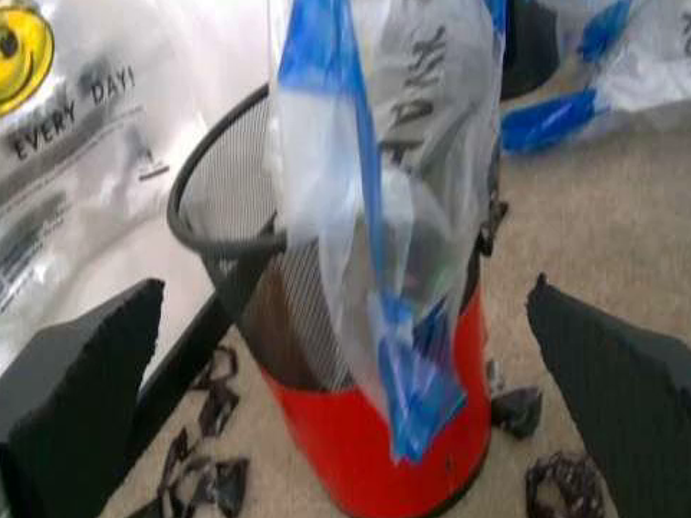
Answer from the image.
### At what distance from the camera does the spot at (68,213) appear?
Estimated at 16.9 inches.

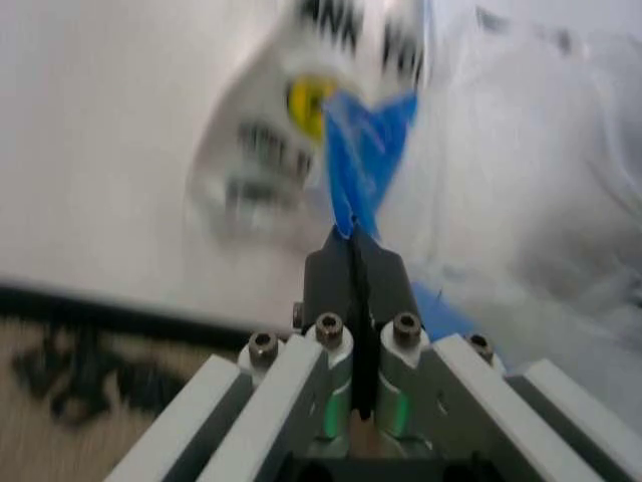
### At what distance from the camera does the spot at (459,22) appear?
Estimated at 17.3 inches.

